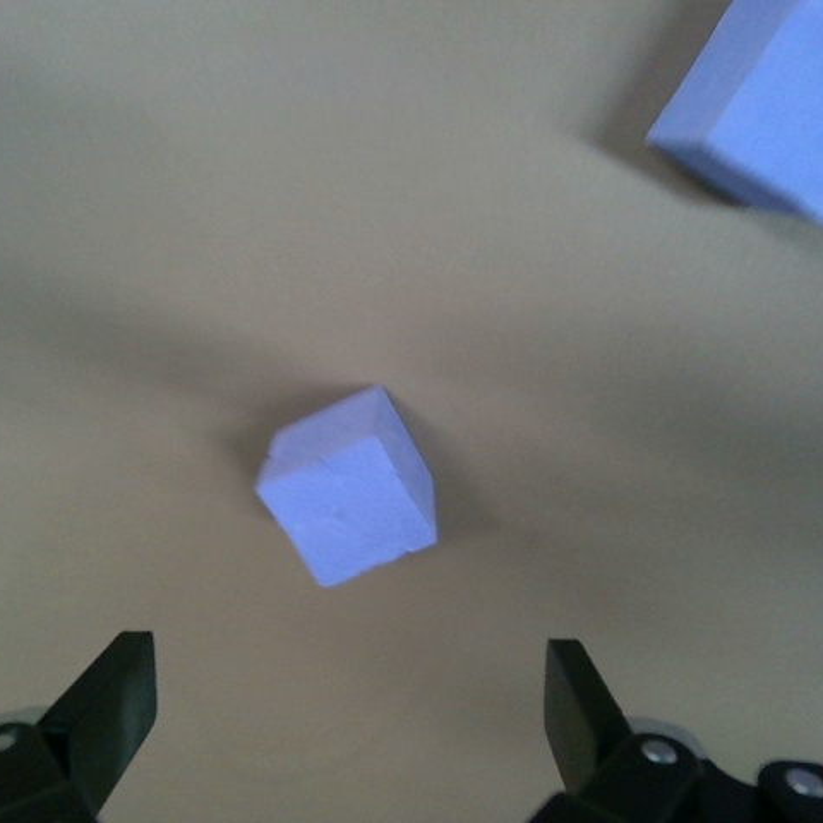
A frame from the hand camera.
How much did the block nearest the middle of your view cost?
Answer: I can't tell its price from a photo.
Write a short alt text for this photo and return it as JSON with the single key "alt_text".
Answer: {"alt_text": "Two bluish-purple blocks on a plain beige-grey surface, with black gripper fingers at the bottom edge."}
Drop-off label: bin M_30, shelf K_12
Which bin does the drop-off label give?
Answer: Bin M_30
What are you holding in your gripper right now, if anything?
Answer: I'm not holding anything; my fingers are open and empty.
Should the end effector go left or right so it's aligned with the mid-worktop purple block located at column 792, row 103?
Answer: Right
